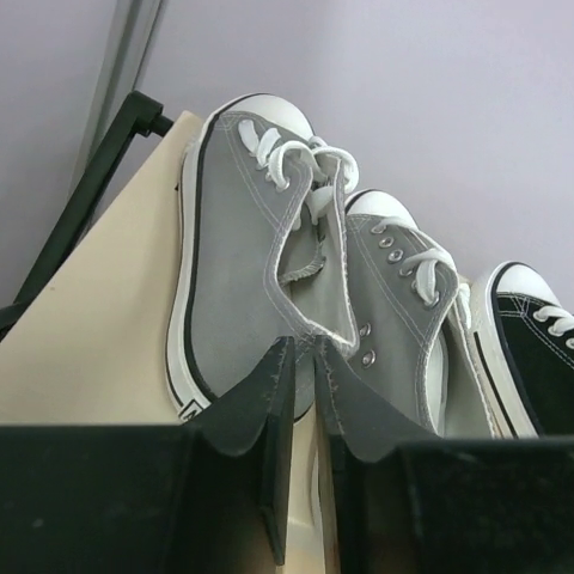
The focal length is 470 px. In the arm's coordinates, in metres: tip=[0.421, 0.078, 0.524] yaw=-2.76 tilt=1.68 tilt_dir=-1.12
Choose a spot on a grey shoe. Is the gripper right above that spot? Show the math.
Grey shoe: pixel (409, 298)
Where the gripper would land: (216, 443)
Gap right in the image: about 0.054 m
Gap up in the image: about 0.052 m
Image right, in the arm's axes = (cos(yaw), sin(yaw)) = (cos(-2.76), sin(-2.76)) = (-0.928, -0.372)
Image up, in the arm's axes = (-sin(yaw), cos(yaw)) = (0.372, -0.928)
Move = gap right * image right + gap up * image up = 0.054 * (-0.928, -0.372) + 0.052 * (0.372, -0.928) = (-0.031, -0.068) m
Target = tip + move = (0.421, 0.078) + (-0.031, -0.068) = (0.390, 0.010) m
Distance to move = sqrt((-0.031)^2 + (-0.068)^2) = 0.075 m
Lined up (within 0.02 m)? 0.075 >= 0.02, so no
